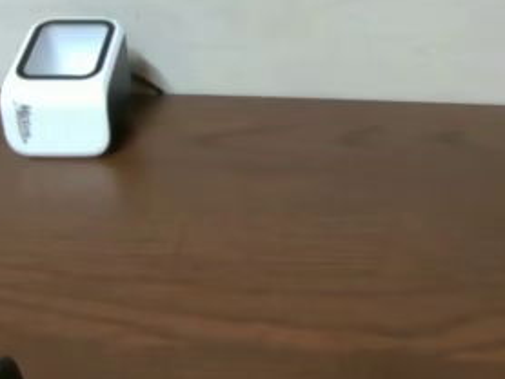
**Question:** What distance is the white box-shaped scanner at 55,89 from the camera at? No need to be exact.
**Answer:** 47 centimeters

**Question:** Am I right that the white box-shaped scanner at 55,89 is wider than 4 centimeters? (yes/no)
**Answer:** yes

